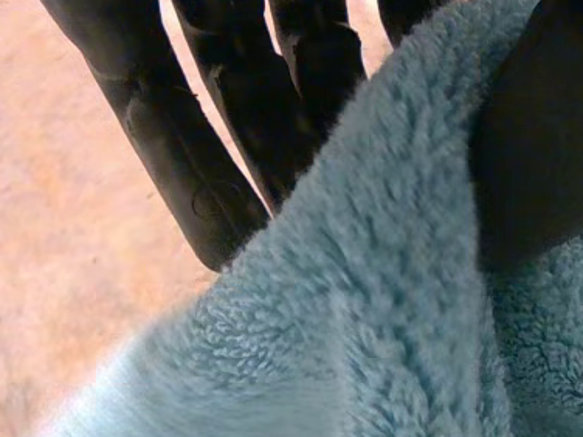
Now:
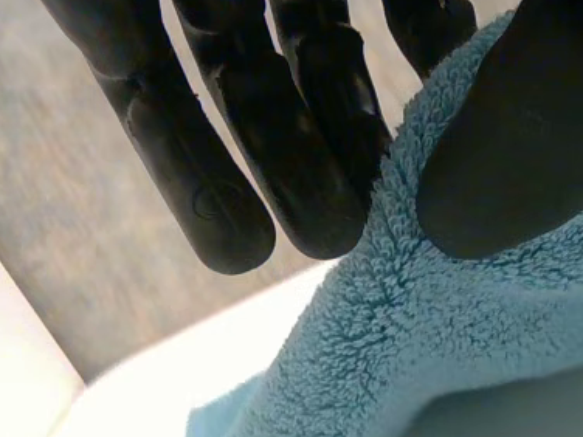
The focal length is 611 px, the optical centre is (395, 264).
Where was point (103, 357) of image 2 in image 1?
out of view
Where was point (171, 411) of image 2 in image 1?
out of view
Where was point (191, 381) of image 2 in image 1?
out of view
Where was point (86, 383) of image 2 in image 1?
out of view
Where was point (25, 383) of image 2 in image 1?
out of view
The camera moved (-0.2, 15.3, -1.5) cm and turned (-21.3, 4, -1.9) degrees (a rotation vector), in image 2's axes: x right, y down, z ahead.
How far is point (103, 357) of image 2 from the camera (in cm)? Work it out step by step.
Same point in image 1: out of view, so can't triangulate
Depth ~ 69.2 cm
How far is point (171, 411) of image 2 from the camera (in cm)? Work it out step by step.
Same point in image 1: out of view, so can't triangulate
Depth ~ 49.5 cm
